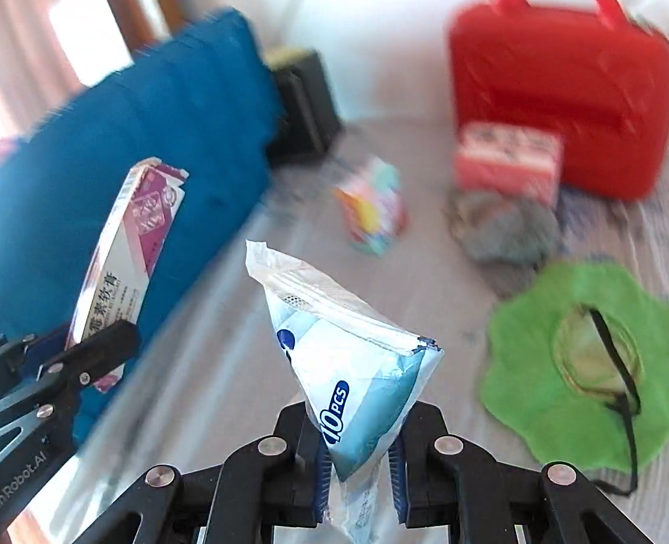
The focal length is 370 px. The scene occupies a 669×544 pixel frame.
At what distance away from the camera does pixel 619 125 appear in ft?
0.94

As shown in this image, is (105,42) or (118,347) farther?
(105,42)

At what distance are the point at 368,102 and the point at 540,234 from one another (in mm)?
455

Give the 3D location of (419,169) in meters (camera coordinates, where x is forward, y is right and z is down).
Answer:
(0.510, 0.120, -0.148)

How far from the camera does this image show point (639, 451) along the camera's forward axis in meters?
0.18

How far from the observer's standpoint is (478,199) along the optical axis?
354 mm

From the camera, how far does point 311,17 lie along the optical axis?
55.6 cm

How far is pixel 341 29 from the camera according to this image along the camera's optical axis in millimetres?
552

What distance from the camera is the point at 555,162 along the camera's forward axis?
313 millimetres

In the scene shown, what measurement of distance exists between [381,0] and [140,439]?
69.3 cm

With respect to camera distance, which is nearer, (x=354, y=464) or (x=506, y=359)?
(x=354, y=464)

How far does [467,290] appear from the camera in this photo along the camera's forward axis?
352 millimetres

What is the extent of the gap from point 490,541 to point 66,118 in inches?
15.06

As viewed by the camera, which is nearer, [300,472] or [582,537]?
[582,537]

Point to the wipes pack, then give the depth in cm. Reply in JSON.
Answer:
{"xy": [352, 371], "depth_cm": 7.2}

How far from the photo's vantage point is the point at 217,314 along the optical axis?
1.387ft

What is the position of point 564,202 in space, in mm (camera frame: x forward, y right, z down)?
(389, 282, -87)

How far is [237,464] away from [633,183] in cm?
46.4
